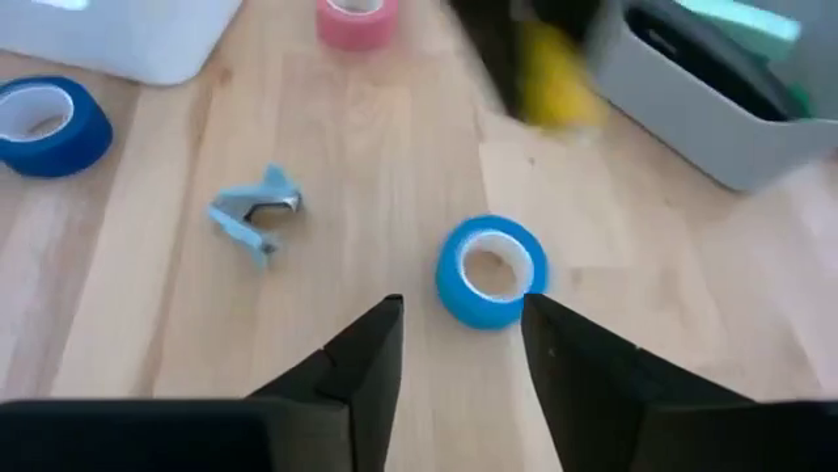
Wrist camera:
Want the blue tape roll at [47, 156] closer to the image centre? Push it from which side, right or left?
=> left
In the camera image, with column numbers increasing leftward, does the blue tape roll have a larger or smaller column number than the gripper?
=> larger
